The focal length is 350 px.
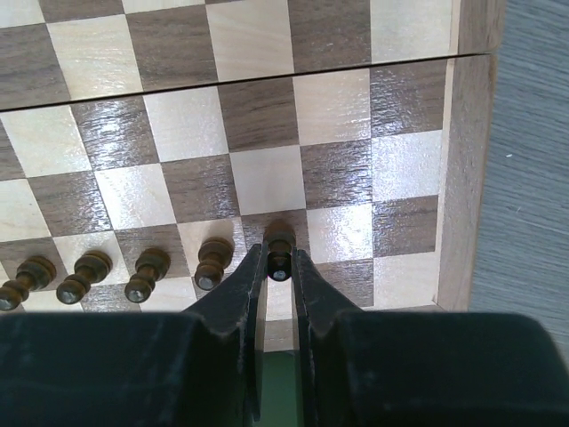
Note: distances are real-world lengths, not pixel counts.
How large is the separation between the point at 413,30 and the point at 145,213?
0.449 ft

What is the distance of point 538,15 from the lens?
0.154 metres

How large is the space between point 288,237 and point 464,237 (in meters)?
0.086

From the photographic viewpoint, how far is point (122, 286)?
6.95 inches

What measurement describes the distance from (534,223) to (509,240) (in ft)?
0.052

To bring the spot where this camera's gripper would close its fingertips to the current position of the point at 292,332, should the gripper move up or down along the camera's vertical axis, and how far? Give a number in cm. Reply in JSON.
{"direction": "down", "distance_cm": 4.7}

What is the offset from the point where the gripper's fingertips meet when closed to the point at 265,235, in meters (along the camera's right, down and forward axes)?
(-0.007, -0.008, 0.015)

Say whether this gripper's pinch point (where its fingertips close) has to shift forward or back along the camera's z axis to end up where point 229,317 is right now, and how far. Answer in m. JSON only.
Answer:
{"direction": "back", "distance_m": 0.075}

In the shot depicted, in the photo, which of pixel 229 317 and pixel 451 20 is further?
pixel 451 20

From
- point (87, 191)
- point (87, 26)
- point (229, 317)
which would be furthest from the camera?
point (87, 191)

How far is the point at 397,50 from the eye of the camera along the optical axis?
135 mm

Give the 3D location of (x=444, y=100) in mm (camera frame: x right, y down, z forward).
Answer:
(66, -47, 142)

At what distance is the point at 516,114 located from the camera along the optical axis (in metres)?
0.170

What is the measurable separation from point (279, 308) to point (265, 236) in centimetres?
4.4

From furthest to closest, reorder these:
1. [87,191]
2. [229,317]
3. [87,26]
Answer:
[87,191], [87,26], [229,317]

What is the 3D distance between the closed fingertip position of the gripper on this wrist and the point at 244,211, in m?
0.027

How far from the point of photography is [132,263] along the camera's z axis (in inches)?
6.74

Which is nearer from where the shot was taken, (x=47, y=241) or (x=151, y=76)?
(x=151, y=76)

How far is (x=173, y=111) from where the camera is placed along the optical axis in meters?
0.143

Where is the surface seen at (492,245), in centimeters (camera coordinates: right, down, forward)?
(11.9, 1.8, 19.9)

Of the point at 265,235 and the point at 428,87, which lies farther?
the point at 265,235

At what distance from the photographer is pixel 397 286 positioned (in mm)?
179

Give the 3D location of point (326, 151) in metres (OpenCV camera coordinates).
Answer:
(0.018, -0.026, 0.150)

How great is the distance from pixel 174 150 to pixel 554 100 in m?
0.182

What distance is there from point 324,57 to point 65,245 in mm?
147

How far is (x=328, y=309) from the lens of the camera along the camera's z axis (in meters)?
0.081

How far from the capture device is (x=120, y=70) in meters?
0.136
